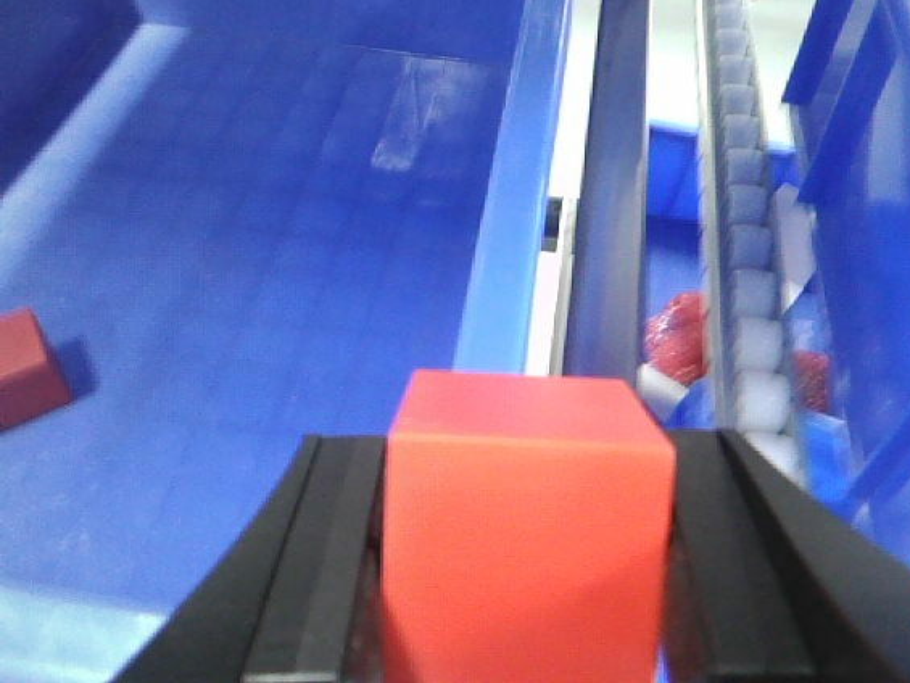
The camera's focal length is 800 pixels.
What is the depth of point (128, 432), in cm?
37.4
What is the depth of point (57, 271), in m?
0.437
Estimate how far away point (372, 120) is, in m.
0.531
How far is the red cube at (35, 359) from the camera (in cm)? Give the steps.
Real size: about 4.5 cm
Opposite edges: (35, 319), (35, 416)
Size in the image = 416 - 319 = 97 px
Depth = focal length * real size / size in the image = 800 * 4.5 / 97 = 37.1 cm
